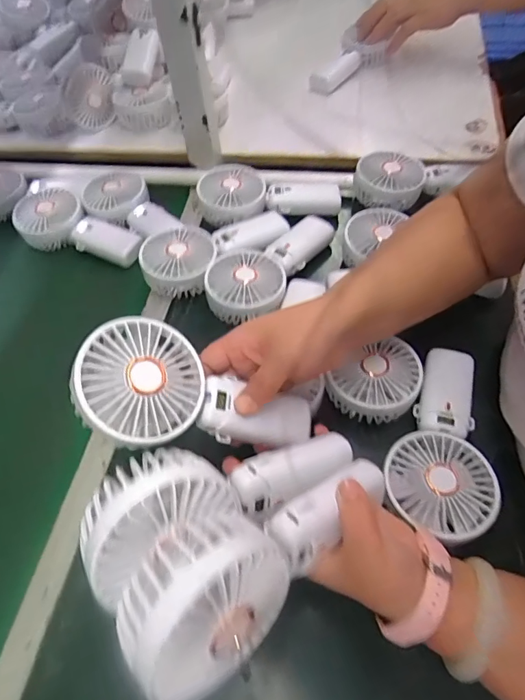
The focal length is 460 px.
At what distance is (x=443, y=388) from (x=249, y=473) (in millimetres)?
222

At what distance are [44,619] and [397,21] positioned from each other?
87.4 cm

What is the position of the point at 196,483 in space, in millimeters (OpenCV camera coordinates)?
(-36, 74, 254)

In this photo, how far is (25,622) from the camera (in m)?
0.379

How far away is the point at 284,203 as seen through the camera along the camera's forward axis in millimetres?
587

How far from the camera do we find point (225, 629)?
0.221 m

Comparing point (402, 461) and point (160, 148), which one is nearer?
point (402, 461)

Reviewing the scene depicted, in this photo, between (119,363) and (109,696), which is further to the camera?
(109,696)

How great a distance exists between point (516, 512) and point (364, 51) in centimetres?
68.4

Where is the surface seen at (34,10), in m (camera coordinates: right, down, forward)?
(-0.413, -0.616, 0.837)

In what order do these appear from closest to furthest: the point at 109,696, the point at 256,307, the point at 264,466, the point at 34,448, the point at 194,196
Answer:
the point at 264,466 → the point at 109,696 → the point at 256,307 → the point at 34,448 → the point at 194,196

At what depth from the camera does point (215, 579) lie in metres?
0.209

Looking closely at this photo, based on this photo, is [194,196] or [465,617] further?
[194,196]

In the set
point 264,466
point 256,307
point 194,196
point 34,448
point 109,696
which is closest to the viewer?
point 264,466

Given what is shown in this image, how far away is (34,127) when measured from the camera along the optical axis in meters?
0.720

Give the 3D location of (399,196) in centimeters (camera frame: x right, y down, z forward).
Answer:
(16.9, -19.0, 56.9)

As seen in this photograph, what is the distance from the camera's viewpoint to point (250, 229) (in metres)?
0.561

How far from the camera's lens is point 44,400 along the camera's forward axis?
56.4 centimetres

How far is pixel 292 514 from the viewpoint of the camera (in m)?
0.275

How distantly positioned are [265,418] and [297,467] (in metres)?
0.057

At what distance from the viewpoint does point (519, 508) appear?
441mm

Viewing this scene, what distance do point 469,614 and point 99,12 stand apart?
96.9 cm

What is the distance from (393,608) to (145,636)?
0.556 ft
